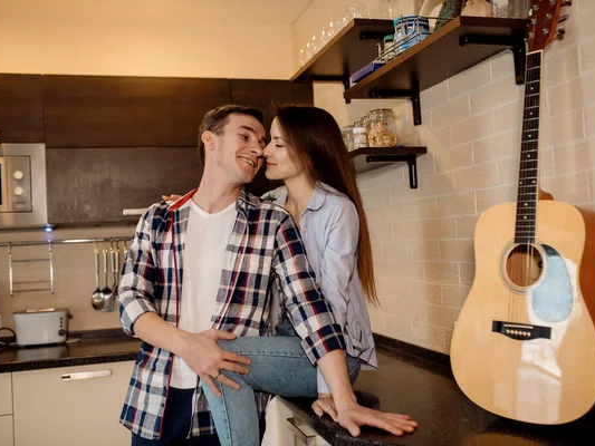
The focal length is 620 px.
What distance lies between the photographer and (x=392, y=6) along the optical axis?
6.78 ft

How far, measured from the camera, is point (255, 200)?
1.82 m

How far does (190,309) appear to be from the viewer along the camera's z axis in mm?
1698

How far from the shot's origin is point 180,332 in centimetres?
153

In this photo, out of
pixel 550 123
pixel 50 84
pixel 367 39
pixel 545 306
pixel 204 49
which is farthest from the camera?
pixel 204 49

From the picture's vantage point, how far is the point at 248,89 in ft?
10.8

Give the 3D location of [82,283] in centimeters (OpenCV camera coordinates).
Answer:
(-119, 34, 342)

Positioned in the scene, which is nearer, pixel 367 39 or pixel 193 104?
pixel 367 39

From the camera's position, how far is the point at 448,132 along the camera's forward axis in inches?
82.5

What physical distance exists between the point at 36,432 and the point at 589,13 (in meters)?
2.63

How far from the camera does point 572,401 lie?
1263 millimetres

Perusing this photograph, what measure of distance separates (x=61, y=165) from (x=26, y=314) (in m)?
0.78

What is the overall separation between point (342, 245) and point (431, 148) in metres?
0.70

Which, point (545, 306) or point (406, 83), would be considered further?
point (406, 83)

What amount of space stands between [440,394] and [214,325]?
68 centimetres

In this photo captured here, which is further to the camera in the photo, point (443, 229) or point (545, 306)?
point (443, 229)

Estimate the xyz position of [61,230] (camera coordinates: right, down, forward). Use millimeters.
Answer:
(-1299, 40, 3415)

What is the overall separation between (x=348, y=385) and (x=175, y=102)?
207cm

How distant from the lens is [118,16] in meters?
3.40

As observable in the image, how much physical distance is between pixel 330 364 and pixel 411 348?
93cm

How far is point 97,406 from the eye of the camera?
9.08 ft

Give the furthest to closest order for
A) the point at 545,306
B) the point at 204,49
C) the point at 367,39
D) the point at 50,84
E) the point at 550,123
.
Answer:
the point at 204,49 > the point at 50,84 > the point at 367,39 > the point at 550,123 > the point at 545,306

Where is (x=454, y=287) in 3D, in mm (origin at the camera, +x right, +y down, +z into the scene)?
(531, 217, 2078)
